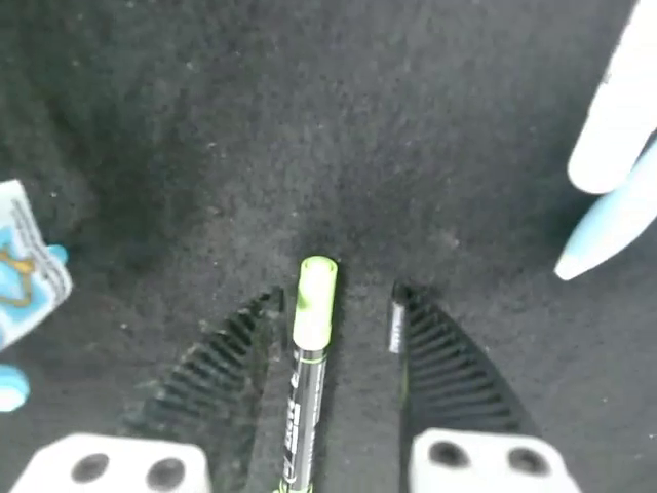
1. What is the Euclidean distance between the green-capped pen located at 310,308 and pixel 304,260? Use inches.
0.5 in
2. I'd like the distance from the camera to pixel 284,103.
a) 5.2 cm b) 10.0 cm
b
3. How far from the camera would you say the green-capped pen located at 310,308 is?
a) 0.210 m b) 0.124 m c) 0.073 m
b
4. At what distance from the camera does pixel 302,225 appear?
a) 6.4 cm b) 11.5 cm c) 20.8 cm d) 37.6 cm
b
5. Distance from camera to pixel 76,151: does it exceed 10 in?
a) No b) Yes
a
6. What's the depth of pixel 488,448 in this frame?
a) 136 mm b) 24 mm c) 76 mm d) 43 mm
c
